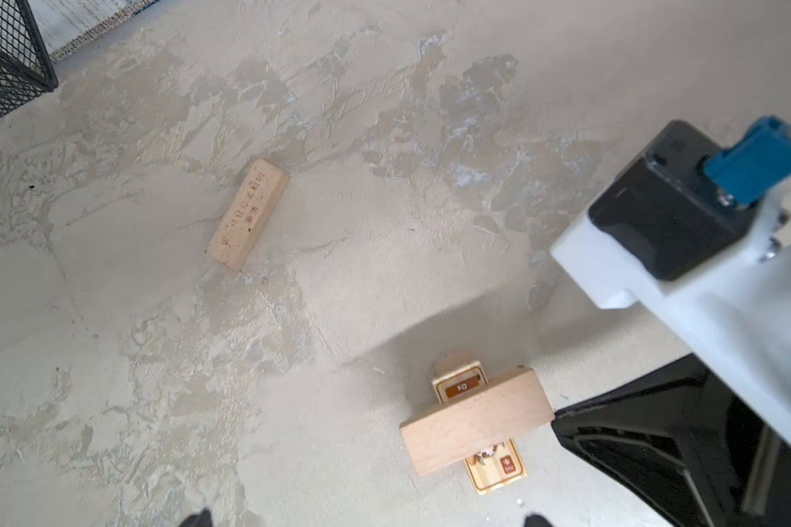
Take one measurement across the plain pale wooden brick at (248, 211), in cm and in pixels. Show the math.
True size ≈ 7.5 cm
Endpoints: (221, 262), (274, 166)
Size in the image = √((274 - 221)² + (262 - 166)²) = 110 px
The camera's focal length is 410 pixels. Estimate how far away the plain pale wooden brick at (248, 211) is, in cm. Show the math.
Distance = focal length · true size / size in the image = 410 · 7.5 / 110 = 28.0 cm
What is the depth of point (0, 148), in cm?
35.5
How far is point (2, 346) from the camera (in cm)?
32.5
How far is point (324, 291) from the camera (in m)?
0.29
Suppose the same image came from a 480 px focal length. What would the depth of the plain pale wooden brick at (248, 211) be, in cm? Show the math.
Distance = focal length · true size / size in the image = 480 · 7.5 / 110 = 32.7 cm
